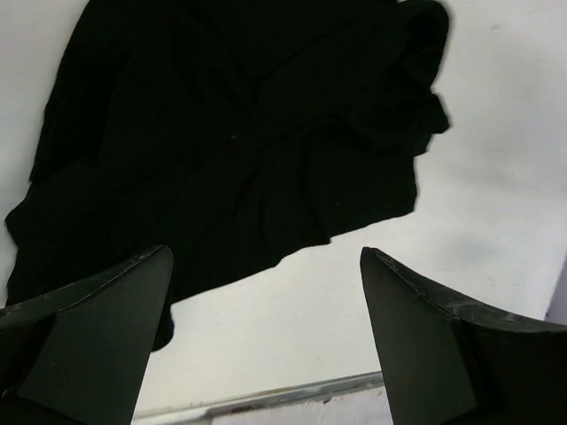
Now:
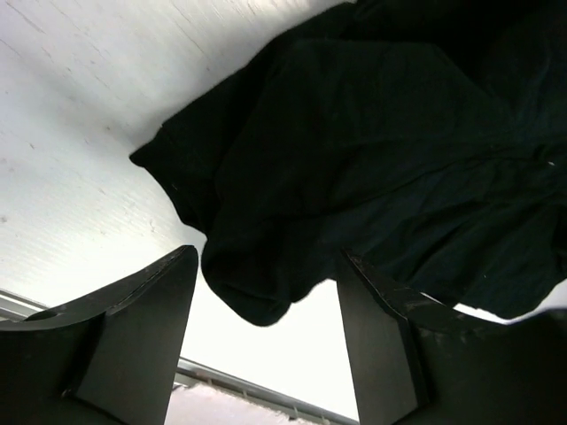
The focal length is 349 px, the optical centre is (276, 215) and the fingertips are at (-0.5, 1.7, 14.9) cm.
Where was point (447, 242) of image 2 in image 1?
[265, 210]
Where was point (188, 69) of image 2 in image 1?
out of view
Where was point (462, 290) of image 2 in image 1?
[323, 227]
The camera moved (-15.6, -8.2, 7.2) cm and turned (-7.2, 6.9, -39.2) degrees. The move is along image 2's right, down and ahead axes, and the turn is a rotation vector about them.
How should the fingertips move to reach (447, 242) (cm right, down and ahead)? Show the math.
Same point in image 1: (265, 210)
Lens distortion: small
Without the rotation = (265, 210) rotated by (7.2, -6.9, 39.2) degrees = (246, 149)
Disparity in x = 246 - 447 = -201 px
Pixels from centre = 246 - 276 = -30 px
Depth = (focal length * move right - pixels from centre * move ahead) / disparity = (349 * (-15.6) - (-30) * 7.2) / (-201) = (-5444.4 - (-216)) / (-201) = -5228.4 / (-201) = 26.0 cm
Right of the camera = (x - centre x) * depth / focal length = (447 - 276) * 26.0 / 349 = 12.7 cm
Down from the camera = (y - centre y) * depth / focal length = (242 - 215) * 26.0 / 349 = 2.0 cm
Offset = (right, down, depth) - fingertips = (12.7, 2.0, 26.0) - (-0.5, 1.7, 14.9) = (13.2, 0.3, 11.1) cm
Is that point where the fingertips would close? no
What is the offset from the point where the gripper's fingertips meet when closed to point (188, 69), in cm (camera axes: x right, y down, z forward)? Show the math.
Same point in image 1: out of view, so can't triangulate
Depth by eye ~ 15.1 cm
Right of the camera = (x - centre x) * depth / focal length = (188 - 276) * 15.1 / 349 = -3.8 cm
Down from the camera = (y - centre y) * depth / focal length = (69 - 215) * 15.1 / 349 = -6.3 cm
Offset = (right, down, depth) - fingertips = (-3.8, -6.3, 15.1) - (-0.5, 1.7, 14.9) = (-3.3, -8.0, 0.2) cm
Is that point where the fingertips would close? no
